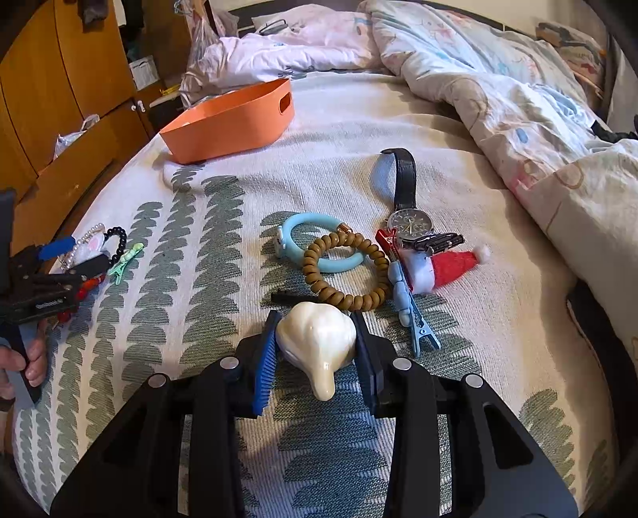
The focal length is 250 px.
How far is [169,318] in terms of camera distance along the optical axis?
156 mm

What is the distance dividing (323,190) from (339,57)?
2.181 feet

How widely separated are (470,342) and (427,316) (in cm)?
3.1

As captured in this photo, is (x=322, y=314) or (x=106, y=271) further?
(x=106, y=271)

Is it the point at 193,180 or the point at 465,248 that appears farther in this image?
the point at 193,180

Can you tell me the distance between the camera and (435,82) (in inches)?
12.11

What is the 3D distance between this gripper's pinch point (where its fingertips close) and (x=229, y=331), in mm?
53

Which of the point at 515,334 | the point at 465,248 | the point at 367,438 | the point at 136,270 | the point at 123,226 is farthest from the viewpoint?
the point at 123,226

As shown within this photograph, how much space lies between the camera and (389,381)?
72mm

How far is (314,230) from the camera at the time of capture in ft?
0.618

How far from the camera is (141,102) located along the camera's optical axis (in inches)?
40.45

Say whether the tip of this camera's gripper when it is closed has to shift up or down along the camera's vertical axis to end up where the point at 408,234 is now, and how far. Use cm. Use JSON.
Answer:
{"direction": "up", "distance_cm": 5.2}

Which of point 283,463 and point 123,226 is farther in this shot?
point 123,226

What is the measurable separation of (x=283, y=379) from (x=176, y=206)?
0.796ft

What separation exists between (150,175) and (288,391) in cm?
38.1

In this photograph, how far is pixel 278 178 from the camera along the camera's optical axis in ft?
0.726

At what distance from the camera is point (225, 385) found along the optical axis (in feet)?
0.219

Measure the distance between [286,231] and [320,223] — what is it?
37 millimetres

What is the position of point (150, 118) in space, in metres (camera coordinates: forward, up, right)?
(1.124, 0.867, -1.038)

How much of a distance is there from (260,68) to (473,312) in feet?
2.528

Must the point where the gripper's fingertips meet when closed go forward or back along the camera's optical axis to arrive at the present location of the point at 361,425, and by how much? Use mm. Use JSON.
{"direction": "back", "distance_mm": 33}

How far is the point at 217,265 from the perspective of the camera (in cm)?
17.9

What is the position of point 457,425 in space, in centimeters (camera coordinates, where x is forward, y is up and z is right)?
(5.5, -5.5, 4.6)

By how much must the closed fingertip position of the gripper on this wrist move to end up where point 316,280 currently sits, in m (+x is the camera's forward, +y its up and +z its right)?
(0.001, 0.023, -0.001)

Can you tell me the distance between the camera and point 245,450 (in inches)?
3.44

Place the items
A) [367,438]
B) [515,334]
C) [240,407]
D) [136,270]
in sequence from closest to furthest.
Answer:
[240,407] → [367,438] → [515,334] → [136,270]

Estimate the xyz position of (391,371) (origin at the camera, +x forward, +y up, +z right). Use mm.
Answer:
(74, -39, 26)
